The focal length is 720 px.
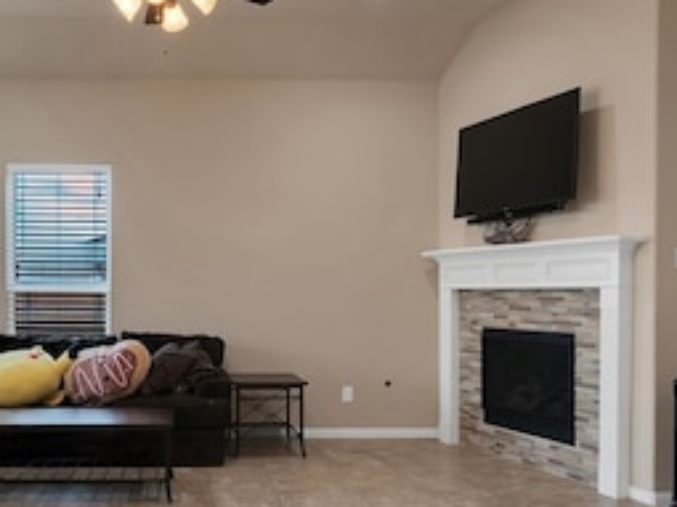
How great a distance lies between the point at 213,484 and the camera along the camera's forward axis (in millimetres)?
4414

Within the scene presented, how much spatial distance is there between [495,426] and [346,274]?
165 centimetres

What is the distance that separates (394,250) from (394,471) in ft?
6.50

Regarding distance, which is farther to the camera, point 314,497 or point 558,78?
point 558,78

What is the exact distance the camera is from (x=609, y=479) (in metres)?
4.65

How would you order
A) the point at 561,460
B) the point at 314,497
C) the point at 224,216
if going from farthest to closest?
the point at 224,216
the point at 561,460
the point at 314,497

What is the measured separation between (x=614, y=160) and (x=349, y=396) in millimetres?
2655

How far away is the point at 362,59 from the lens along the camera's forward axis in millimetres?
6141

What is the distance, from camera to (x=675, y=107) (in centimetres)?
461

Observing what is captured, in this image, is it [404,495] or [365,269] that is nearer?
[404,495]

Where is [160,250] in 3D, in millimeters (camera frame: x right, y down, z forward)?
(-1508, -19, 5903)

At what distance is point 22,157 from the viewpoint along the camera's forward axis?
5.70m

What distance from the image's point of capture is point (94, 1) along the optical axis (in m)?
5.06

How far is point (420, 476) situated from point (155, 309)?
248 cm

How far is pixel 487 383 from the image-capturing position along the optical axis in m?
5.76

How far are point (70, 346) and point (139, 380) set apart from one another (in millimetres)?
866

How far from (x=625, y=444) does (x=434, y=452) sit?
144 centimetres

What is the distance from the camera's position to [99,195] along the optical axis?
5.87 metres

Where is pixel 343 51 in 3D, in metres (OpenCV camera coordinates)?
(-0.02, -1.60, 6.05)

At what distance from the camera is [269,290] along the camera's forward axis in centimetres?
608

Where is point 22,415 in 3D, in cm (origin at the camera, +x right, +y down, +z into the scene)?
(-186, 95, 394)

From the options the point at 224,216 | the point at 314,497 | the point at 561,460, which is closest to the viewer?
the point at 314,497
